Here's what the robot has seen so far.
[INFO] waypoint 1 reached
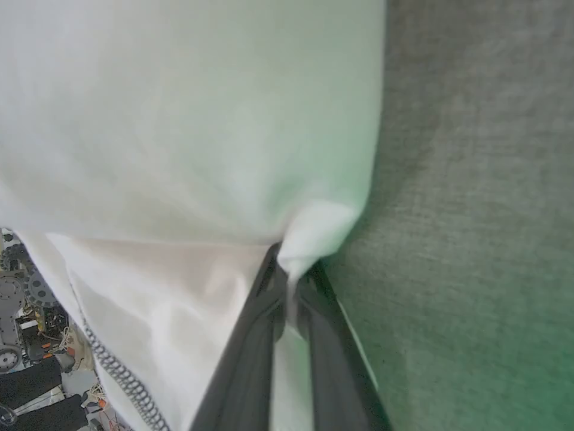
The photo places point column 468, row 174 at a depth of 2.7 inches.
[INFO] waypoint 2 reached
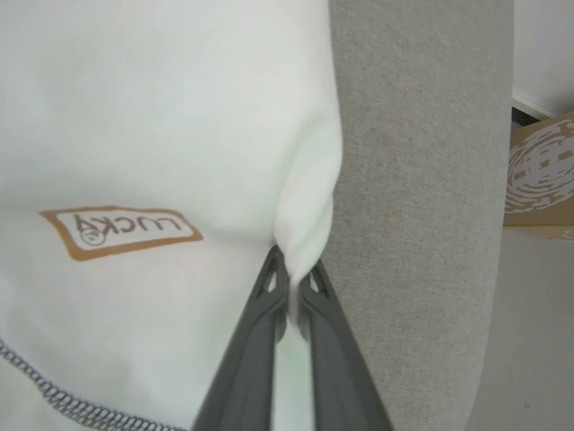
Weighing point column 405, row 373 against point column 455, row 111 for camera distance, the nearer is point column 405, row 373.
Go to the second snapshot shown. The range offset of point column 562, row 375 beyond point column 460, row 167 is 18.6 inches.
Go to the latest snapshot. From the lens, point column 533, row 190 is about 23.2 inches away.
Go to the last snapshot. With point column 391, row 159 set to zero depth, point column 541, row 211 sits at 15.0 inches.
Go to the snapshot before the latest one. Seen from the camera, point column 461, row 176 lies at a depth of 2.7 inches.
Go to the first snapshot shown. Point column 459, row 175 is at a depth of 2.7 inches.
